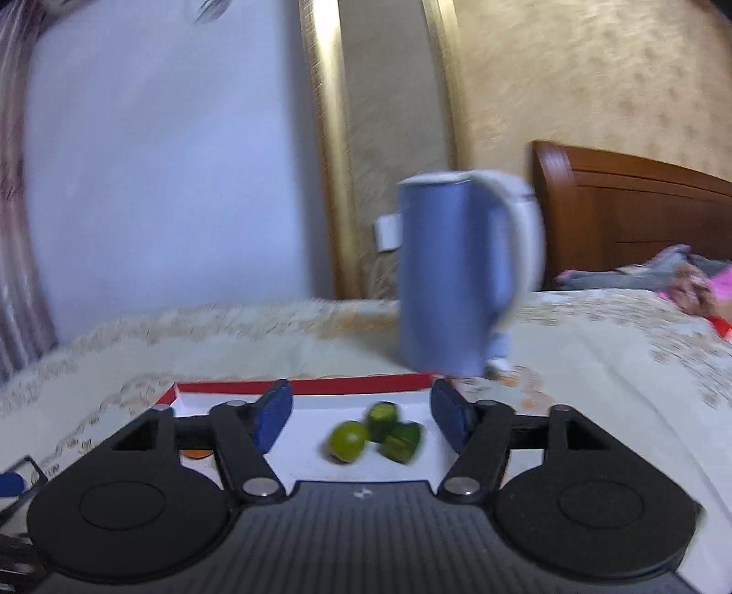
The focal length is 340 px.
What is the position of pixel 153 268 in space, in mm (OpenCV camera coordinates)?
(-693, -120, 983)

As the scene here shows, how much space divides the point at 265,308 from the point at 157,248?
56.8cm

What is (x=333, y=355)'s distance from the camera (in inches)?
18.77

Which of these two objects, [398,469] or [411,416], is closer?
[398,469]

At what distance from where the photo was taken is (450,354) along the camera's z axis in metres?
0.381

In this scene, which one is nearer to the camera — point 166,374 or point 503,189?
point 503,189

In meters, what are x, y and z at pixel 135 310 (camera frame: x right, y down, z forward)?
(-0.803, 0.020, 1.019)

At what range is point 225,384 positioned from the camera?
14.26 inches

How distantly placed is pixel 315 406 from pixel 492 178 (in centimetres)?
29.4

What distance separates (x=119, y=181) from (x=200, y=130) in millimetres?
346

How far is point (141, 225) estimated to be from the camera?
941 mm

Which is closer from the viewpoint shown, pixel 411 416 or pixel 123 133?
pixel 411 416

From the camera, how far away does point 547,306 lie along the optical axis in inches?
21.63

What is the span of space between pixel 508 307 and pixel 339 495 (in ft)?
1.028

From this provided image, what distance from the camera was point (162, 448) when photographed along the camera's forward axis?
0.065 metres

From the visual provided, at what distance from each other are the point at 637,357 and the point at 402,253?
1.152 ft

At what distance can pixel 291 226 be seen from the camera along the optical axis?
3.209ft

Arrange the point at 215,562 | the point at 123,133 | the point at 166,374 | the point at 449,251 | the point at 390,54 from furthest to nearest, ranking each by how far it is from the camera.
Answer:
the point at 123,133, the point at 390,54, the point at 166,374, the point at 449,251, the point at 215,562

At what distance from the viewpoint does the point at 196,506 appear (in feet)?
0.155

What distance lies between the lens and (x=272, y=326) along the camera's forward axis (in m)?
0.610

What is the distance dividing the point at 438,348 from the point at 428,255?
0.350 ft

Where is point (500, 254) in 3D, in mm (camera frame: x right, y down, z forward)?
(150, -54, 348)

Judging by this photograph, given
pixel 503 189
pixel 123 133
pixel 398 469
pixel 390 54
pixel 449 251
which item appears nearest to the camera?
pixel 398 469
